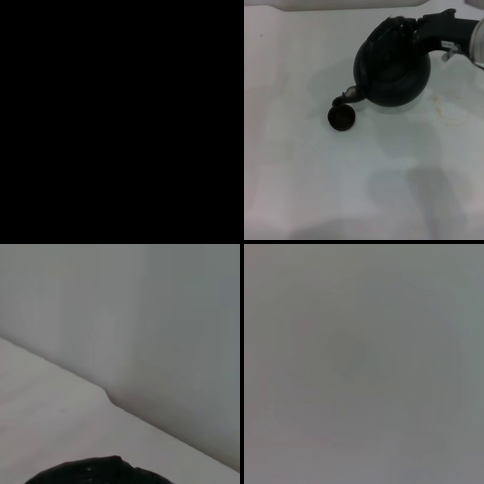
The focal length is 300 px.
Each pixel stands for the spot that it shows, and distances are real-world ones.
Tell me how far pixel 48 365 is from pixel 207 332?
0.364 meters

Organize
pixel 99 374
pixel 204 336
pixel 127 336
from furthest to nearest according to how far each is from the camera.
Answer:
pixel 99 374
pixel 127 336
pixel 204 336

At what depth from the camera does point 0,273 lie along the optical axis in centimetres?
65.8

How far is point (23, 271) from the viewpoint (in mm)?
603

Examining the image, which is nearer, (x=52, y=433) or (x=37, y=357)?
(x=52, y=433)

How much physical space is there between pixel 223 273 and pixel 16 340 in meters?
0.538

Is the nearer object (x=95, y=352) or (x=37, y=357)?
(x=95, y=352)

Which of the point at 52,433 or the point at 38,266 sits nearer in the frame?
the point at 52,433

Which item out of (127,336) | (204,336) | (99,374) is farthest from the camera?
(99,374)

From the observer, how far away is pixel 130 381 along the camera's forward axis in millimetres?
532

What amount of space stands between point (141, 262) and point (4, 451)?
0.322 metres

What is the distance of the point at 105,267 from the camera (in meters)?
0.464

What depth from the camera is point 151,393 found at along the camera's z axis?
0.510m

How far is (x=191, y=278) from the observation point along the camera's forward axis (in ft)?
1.257

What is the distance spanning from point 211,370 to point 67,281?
290 millimetres

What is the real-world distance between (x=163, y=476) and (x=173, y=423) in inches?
4.79

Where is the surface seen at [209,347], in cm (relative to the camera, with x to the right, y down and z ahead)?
(11.8, -2.2, 40.7)

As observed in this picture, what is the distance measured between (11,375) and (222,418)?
1.306 feet

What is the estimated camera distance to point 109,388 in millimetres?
575

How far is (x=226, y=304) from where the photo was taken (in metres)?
0.368

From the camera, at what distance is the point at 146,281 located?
16.83 inches

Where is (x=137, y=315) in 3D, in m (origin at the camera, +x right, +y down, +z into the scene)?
(0.026, -0.075, 0.463)

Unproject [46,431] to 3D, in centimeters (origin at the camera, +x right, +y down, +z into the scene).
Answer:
(-11.1, 10.3, 45.9)
